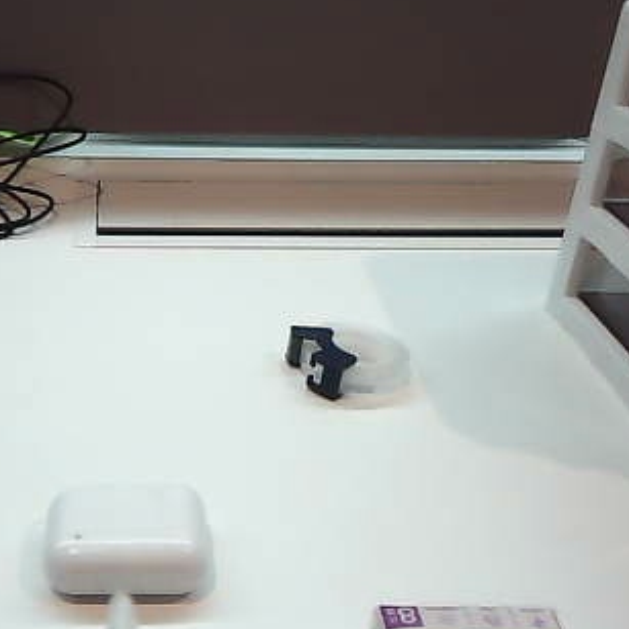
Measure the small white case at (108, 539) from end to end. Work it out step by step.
True span ≈ 5.5 cm
Endpoints: (46, 539), (210, 539)
Span in the image = 210 - 46 = 164 px
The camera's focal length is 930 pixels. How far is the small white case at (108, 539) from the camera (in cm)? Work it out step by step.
Depth = focal length × true span / span in the image = 930 × 5.5 / 164 = 31.2 cm
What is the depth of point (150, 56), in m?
0.65
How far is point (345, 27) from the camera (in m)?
0.65
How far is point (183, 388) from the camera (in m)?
0.42
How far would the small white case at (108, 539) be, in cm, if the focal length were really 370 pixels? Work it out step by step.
Depth = focal length × true span / span in the image = 370 × 5.5 / 164 = 12.4 cm
